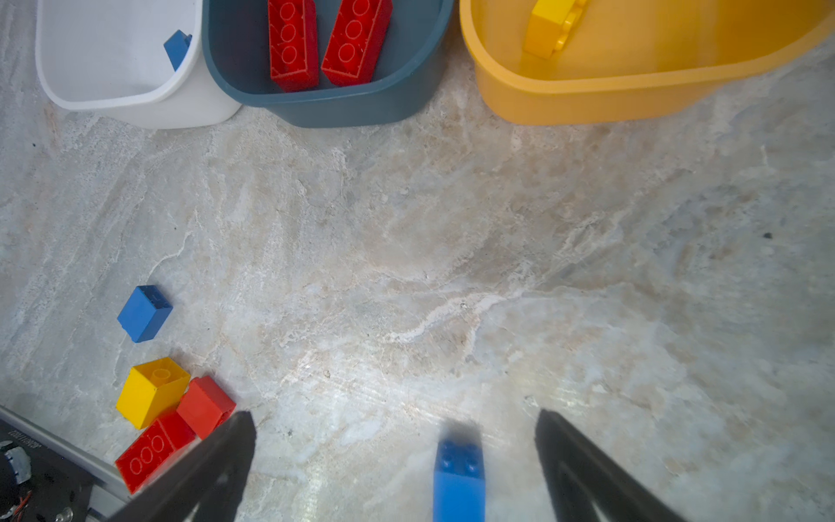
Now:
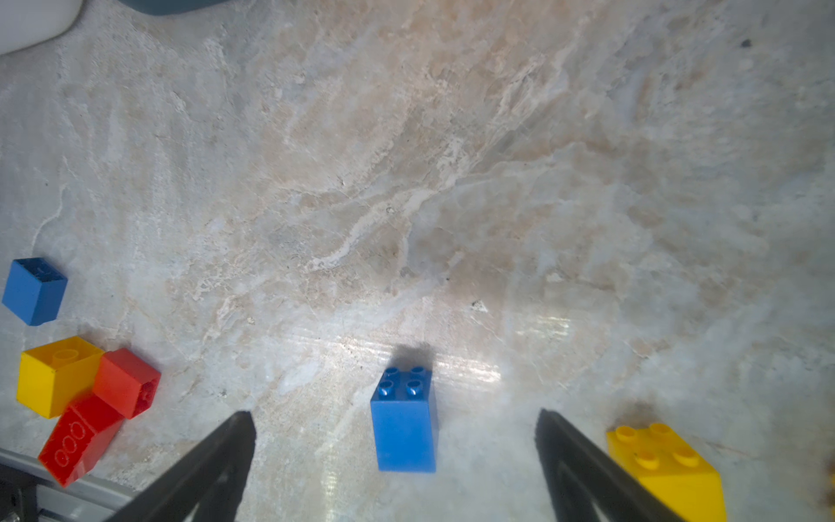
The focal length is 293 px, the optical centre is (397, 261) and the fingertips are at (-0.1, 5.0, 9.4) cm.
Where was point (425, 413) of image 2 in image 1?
[480, 491]
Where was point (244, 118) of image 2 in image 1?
[352, 211]
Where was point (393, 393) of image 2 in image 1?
[453, 466]
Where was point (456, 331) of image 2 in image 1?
[508, 418]
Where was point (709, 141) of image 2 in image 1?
[737, 303]
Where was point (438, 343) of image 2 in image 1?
[491, 426]
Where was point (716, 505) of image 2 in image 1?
out of view
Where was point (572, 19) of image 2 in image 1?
[629, 190]
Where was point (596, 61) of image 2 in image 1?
[646, 225]
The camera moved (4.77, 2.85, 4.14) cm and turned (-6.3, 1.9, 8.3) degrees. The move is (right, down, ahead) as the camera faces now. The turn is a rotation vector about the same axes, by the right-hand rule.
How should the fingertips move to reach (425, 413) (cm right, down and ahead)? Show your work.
In image 1: (480, 491)
Lens distortion: small
Without the rotation = (480, 491) rotated by (6.3, -1.9, -8.3) degrees = (491, 429)
Disparity in x = 491 - 425 = 66 px
Pixels from centre = 491 - 397 = 94 px
Depth = (focal length * move right - pixels from centre * move ahead) / disparity = (293 * 4.77 - 94 * 4.14) / 66 = (1397.61 - 389.16) / 66 = 1008.45 / 66 = 15.3 cm
Right of the camera ~ 1.5 cm
Down from the camera ~ 7.5 cm
Offset = (right, down, depth) - fingertips = (1.5, 7.5, 15.3) - (-0.1, 5.0, 9.4) = (1.6, 2.5, 5.9) cm
Between the fingers? no
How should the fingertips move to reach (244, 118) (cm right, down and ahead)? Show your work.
In image 1: (352, 211)
Lens distortion: small
Without the rotation = (352, 211) rotated by (6.3, -1.9, -8.3) degrees = (331, 185)
Disparity in x = 331 - 244 = 87 px
Pixels from centre = 331 - 397 = -66 px
Depth = (focal length * move right - pixels from centre * move ahead) / disparity = (293 * 4.77 - (-66) * 4.14) / 87 = (1397.61 - (-273.24)) / 87 = 1670.85 / 87 = 19.2 cm
Right of the camera ~ -10.0 cm
Down from the camera ~ -8.8 cm
Offset = (right, down, depth) - fingertips = (-10.0, -8.8, 19.2) - (-0.1, 5.0, 9.4) = (-9.9, -13.8, 9.8) cm
Between the fingers? no
